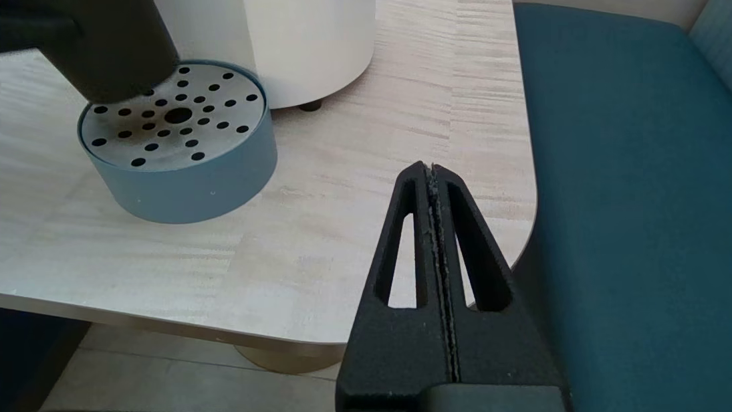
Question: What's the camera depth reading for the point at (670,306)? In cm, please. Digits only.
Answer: 51.2

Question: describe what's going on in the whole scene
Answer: a black two-fingered gripper with its jaws closed is held over a light wood-grain table with a rounded corner. on the left there's a white appliance with a dark spout-like part above a round blue base topped with a metal plate full of holes. a teal padded seat runs along the right side, and some pale floor tiles show below the table.

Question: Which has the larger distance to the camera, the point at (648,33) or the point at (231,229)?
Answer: point at (648,33)

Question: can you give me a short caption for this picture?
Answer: a black gripper reaches over a pale wood-grain table with a white appliance on it, next to a teal bench.

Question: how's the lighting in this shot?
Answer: it's soft and a bit dim, with a gentle sheen on the tabletop and no harsh shadows.

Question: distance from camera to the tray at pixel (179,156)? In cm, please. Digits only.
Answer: 27.1

